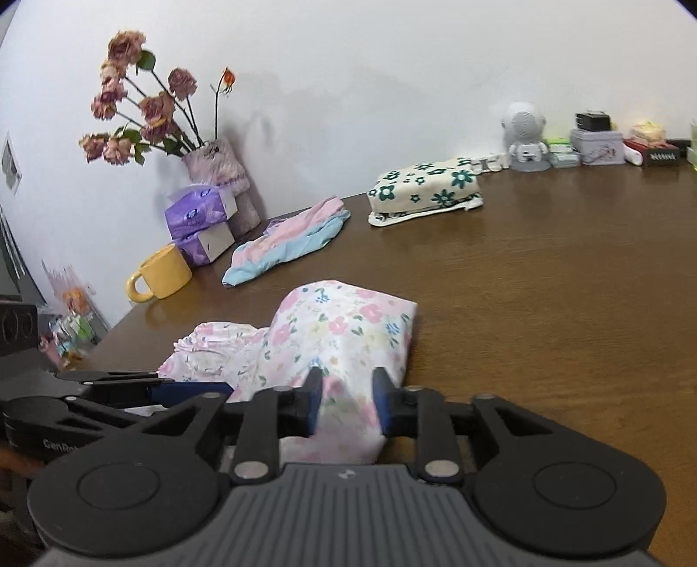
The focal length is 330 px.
Straight-line distance, pixel x=558, y=300 to the yellow mug near x=163, y=277?
A. 265 millimetres B. 630 millimetres C. 408 millimetres D. 973 millimetres
B. 630 millimetres
Compared with pixel x=558, y=300, is pixel x=326, y=217 farther from the camera?
A. No B. Yes
B. Yes
Is the yellow mug near x=163, y=277 at less than 300 millimetres from the camera?
A. No B. Yes
A. No
